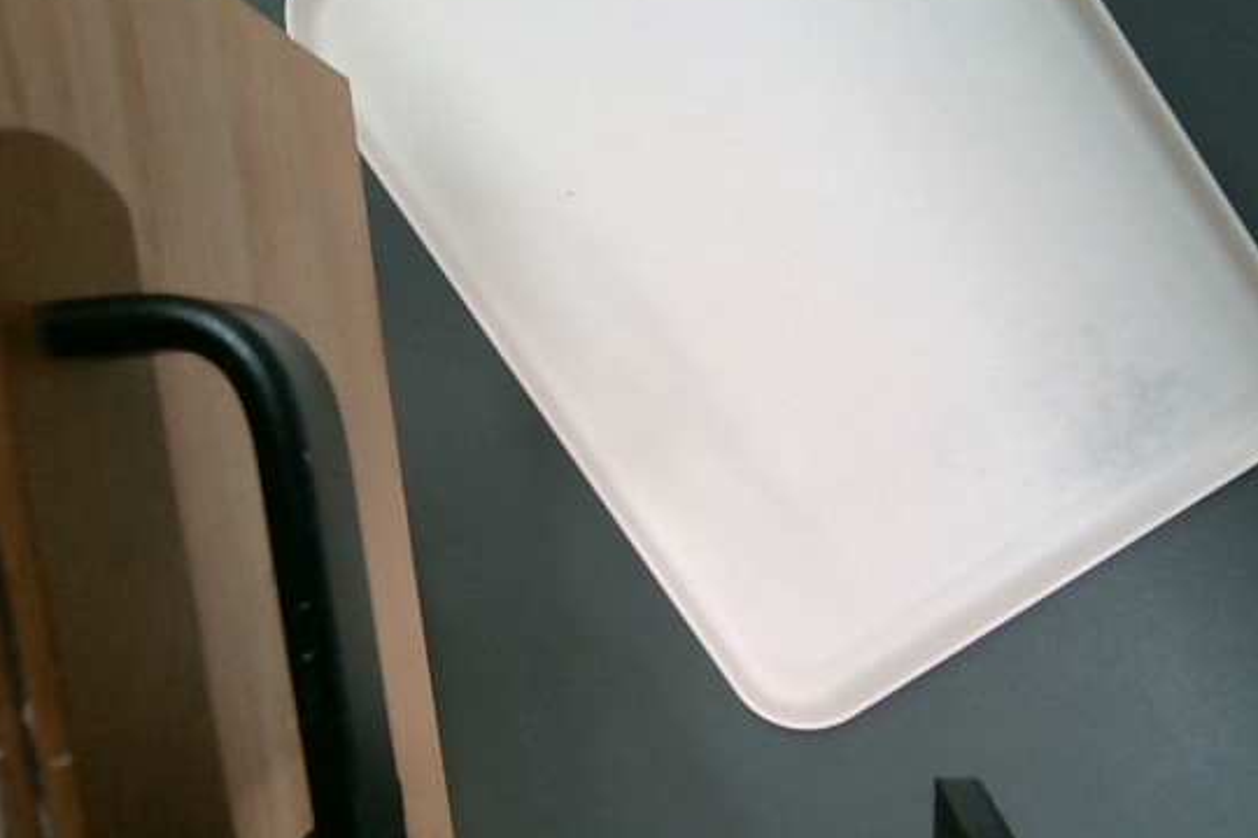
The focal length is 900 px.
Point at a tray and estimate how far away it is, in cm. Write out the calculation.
Position in the image: (837, 231)
Endpoints: (514, 373), (1099, 3)
Apparent span = √((1099 - 514)² + (373 - 3)²) = 692 px
True span ≈ 27.0 cm
Distance from the camera = focal length · true span / apparent span = 900 · 27.0 / 692 = 35.1 cm
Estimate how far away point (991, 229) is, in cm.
35.6
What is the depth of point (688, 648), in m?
0.39
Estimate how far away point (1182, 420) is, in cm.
36.0
